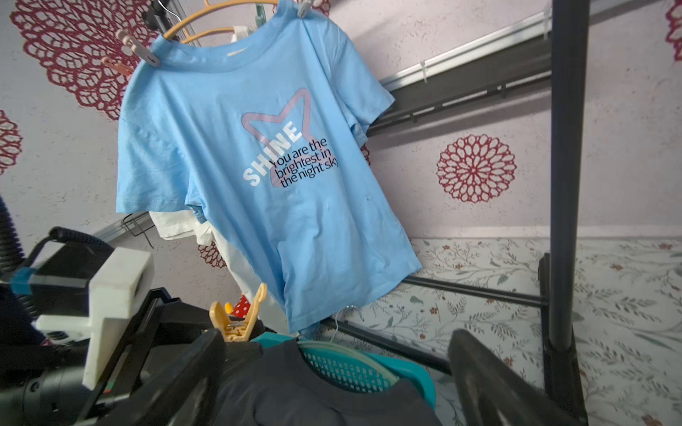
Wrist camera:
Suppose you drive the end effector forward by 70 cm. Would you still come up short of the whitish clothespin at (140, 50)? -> No.
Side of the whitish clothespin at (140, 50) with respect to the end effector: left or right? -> left
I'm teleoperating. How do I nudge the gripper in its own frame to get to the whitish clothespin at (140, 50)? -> Left 27.9 cm / up 12.3 cm / forward 32.3 cm.
